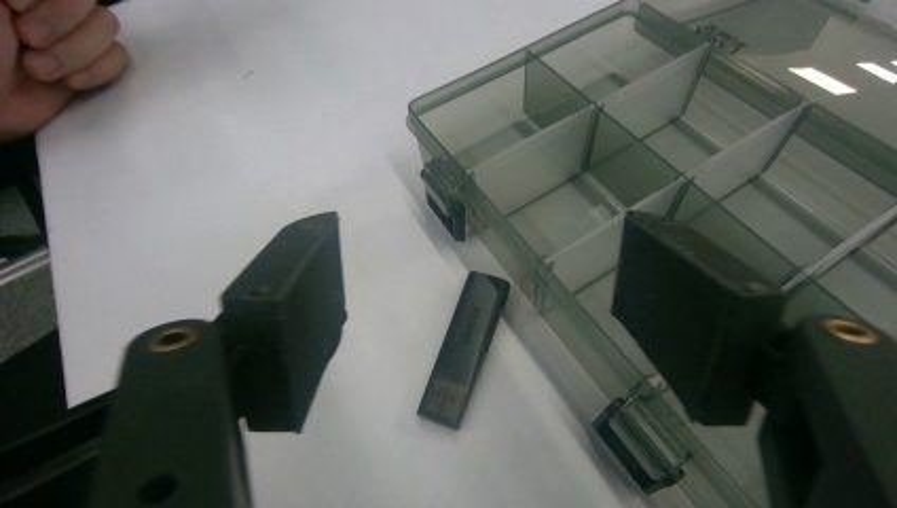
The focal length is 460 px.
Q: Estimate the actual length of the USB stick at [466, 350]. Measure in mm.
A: The length of the USB stick at [466, 350] is about 60 mm.
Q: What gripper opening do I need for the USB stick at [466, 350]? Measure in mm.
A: The real-world width of the USB stick at [466, 350] is close to 17 mm.
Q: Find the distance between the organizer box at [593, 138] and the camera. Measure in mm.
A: As far as I can tell, the organizer box at [593, 138] is 200 mm from the camera.
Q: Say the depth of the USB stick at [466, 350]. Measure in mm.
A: Measured from the camera, the USB stick at [466, 350] is 173 mm away.
